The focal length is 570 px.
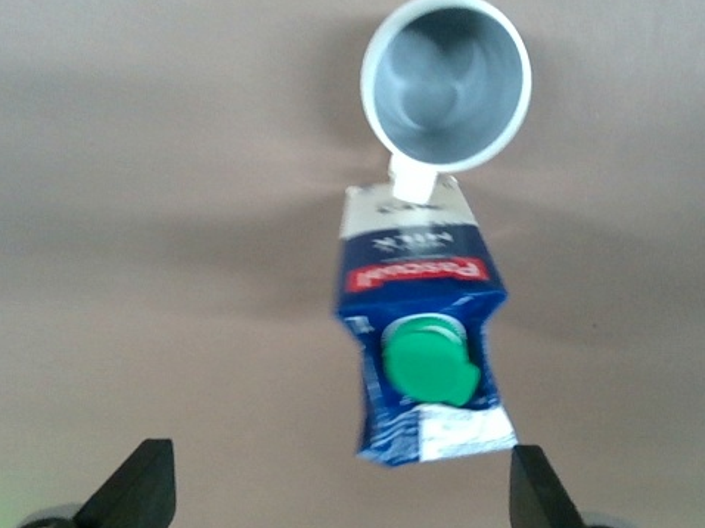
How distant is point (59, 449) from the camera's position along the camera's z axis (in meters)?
0.484

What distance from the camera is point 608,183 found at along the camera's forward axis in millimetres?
379

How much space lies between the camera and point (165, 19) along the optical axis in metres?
0.356

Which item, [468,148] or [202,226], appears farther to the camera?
[202,226]

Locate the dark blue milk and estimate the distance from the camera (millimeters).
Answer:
[422,342], 225 millimeters

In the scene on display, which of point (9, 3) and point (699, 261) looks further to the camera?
point (699, 261)

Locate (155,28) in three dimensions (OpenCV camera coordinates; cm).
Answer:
(-12.2, -14.6, 35.8)

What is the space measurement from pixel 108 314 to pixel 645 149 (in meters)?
0.400

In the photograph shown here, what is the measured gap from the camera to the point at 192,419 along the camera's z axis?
46.7 centimetres

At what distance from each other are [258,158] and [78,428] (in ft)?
0.903

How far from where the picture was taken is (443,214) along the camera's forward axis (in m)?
0.293

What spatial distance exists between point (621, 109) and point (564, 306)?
14.3cm

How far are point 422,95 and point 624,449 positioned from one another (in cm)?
33.1

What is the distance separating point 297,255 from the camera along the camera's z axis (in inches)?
16.14

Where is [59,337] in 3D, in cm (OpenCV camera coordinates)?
(-22.3, 5.6, 44.4)

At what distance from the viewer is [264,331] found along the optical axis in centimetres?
43.4

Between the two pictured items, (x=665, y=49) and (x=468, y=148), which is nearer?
(x=468, y=148)

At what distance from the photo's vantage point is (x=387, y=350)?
0.229 metres

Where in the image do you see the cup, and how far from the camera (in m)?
(444, 62), 0.350 m
